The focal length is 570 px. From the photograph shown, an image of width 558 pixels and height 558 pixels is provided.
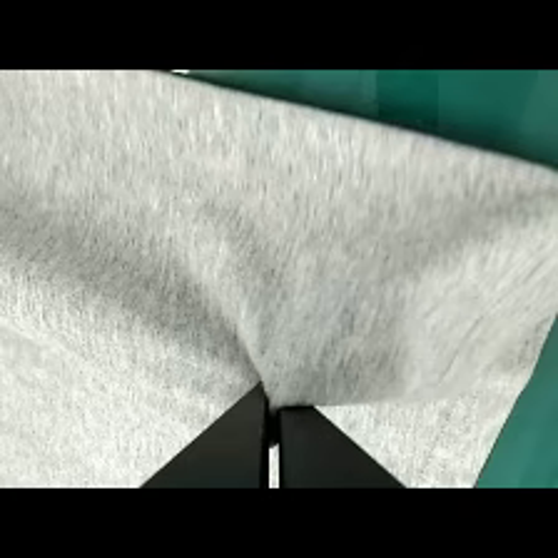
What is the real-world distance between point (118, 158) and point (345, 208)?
2.92 inches

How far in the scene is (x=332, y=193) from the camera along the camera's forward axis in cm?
17.0

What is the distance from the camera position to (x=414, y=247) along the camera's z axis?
16.6cm

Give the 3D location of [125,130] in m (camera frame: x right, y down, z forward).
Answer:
(-0.037, -0.057, 0.182)

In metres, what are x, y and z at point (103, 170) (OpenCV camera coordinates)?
(-0.045, -0.045, 0.186)

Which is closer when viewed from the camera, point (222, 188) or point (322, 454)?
point (322, 454)

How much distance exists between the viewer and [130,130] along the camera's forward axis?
0.595ft

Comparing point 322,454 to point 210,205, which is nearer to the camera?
point 322,454

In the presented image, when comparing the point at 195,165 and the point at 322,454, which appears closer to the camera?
the point at 322,454

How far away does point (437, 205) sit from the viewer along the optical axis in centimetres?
16.3

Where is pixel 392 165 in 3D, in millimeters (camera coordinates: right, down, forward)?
(43, -41, 163)

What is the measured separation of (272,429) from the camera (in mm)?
157

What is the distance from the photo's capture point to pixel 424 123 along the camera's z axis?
16.9 cm

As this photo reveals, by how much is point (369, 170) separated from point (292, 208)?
0.025 m

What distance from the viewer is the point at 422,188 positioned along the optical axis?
0.163m

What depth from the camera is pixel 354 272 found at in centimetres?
17.2

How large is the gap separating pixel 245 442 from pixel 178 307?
3.09 inches

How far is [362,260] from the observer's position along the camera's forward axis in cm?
17.1

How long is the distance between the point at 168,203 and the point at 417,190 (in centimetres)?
7.7

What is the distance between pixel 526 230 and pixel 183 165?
0.334 ft
